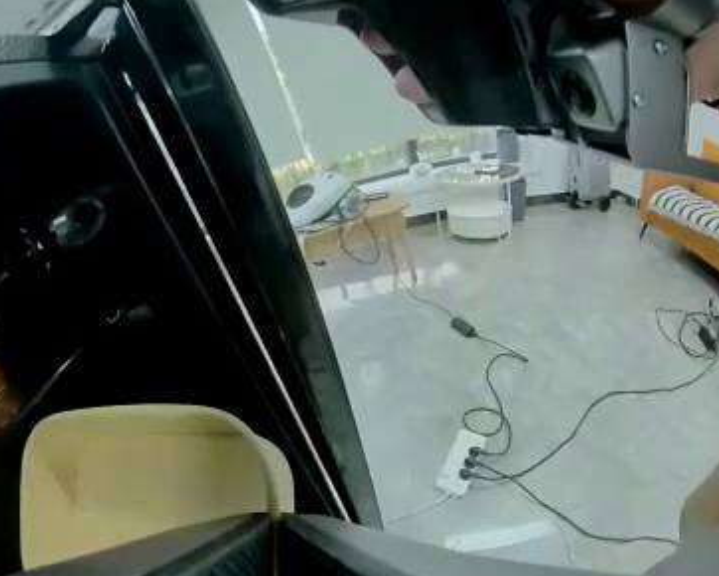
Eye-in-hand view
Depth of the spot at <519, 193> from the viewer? Around 389.7 cm
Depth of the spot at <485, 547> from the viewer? Around 79.7 cm
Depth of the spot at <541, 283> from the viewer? Around 244.2 cm
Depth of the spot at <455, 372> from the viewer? Around 166.9 cm
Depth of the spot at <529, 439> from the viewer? Around 117.6 cm
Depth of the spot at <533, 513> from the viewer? Around 87.8 cm
